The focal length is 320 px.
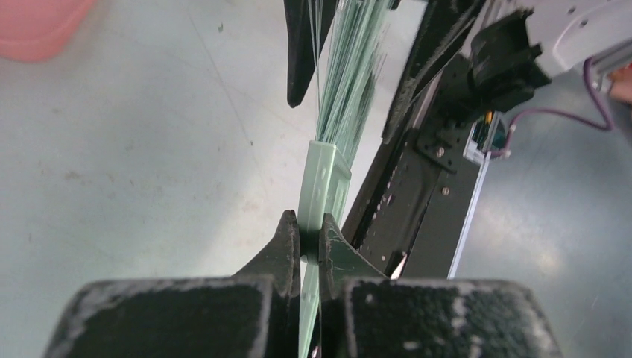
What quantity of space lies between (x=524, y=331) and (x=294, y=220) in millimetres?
96

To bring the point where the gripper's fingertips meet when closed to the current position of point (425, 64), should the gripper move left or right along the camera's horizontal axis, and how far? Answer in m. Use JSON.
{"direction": "right", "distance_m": 0.054}

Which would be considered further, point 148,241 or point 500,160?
point 500,160

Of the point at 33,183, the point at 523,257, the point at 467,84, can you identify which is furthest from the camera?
the point at 523,257

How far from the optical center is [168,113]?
1.156 ft

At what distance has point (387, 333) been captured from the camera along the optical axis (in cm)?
3.1

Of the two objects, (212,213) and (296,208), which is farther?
(296,208)

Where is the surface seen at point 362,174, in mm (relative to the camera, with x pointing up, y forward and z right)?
(7, 404, 57)

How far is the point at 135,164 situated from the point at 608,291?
0.659 meters

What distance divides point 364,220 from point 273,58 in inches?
9.30

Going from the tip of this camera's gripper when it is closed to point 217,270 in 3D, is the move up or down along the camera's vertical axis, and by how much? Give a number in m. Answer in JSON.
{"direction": "down", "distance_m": 0.074}

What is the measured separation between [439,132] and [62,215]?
443 mm

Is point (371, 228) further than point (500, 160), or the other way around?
point (500, 160)

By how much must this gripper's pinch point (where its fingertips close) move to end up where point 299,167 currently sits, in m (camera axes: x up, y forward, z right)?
(0.033, 0.232, -0.020)

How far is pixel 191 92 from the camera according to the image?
367mm

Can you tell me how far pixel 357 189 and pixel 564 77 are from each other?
1.596ft

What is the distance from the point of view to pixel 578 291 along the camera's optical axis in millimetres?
453

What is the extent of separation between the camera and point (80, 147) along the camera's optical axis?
0.317 m

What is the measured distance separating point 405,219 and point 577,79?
48.3 centimetres

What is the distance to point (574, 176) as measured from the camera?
0.515m

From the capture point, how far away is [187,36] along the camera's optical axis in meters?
0.385

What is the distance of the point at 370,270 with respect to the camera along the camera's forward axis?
0.267 ft

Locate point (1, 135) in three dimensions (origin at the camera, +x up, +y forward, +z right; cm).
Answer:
(4.2, 30.0, -29.8)

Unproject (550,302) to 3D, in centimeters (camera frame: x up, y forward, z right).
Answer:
(-16.7, 43.3, 31.8)

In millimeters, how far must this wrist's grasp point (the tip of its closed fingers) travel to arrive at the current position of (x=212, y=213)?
219

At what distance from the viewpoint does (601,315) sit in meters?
0.453

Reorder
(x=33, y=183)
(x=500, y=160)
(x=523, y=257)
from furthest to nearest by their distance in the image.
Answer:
1. (x=500, y=160)
2. (x=523, y=257)
3. (x=33, y=183)
